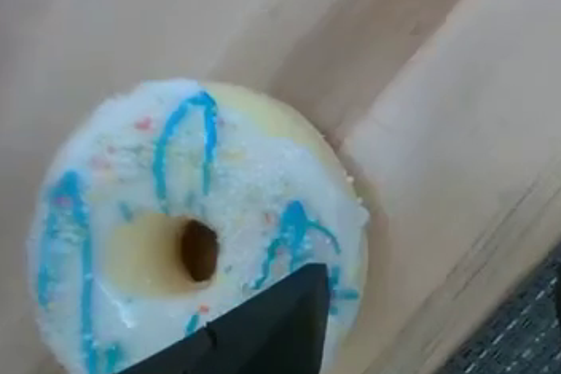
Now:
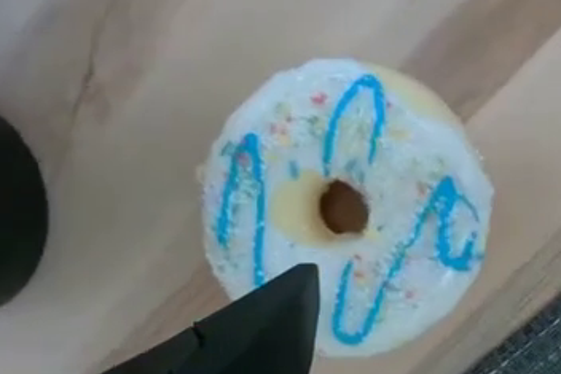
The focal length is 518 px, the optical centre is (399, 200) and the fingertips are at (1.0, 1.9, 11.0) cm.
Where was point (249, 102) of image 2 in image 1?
[73, 138]
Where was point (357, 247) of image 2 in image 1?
[204, 296]
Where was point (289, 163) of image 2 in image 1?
[117, 202]
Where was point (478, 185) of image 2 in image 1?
[344, 209]
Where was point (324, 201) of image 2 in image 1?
[186, 245]
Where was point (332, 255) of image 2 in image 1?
[178, 308]
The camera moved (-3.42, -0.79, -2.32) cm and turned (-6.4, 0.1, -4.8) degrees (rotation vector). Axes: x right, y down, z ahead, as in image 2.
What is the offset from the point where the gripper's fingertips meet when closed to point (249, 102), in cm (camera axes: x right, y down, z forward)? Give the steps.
Match in image 1: (73, 138)
Lens distortion: small
With the camera's turn undone = (73, 138) rotated by (6.4, -0.1, 4.8) degrees = (73, 50)
Parallax in x = 73 - 249 = -176 px
Pixels from centre = 73 - 399 = -326 px
Depth = (focal length * move right - pixels from centre * move ahead) / parallax = (518 * (-3.42) - (-326) * (-2.32)) / (-176) = (-1771.56 - 756.32) / (-176) = -2527.88 / (-176) = 14.4 cm
Right of the camera = (x - centre x) * depth / focal length = (249 - 399) * 14.4 / 518 = -4.2 cm
Down from the camera = (y - centre y) * depth / focal length = (102 - 200) * 14.4 / 518 = -2.7 cm
From the fingertips = (right, down, depth) - fingertips = (-4.2, -2.7, 14.4) - (1.0, 1.9, 11.0) = (-5.2, -4.6, 3.4) cm
Between the fingers? no
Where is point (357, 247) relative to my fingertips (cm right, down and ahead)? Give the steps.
Match in image 1: (204, 296)
Lens distortion: small
With the camera's turn undone = (204, 296) rotated by (6.4, -0.1, 4.8) degrees = (201, 221)
Parallax in x = 201 - 357 = -156 px
Pixels from centre = 201 - 399 = -198 px
Depth = (focal length * move right - pixels from centre * move ahead) / parallax = (518 * (-3.42) - (-198) * (-2.32)) / (-156) = (-1771.56 - 459.36) / (-156) = -2230.92 / (-156) = 14.3 cm
Right of the camera = (x - centre x) * depth / focal length = (357 - 399) * 14.3 / 518 = -1.2 cm
Down from the camera = (y - centre y) * depth / focal length = (247 - 200) * 14.3 / 518 = 1.3 cm
From the fingertips = (right, down, depth) - fingertips = (-1.2, 1.3, 14.3) - (1.0, 1.9, 11.0) = (-2.2, -0.6, 3.3) cm
Between the fingers? no
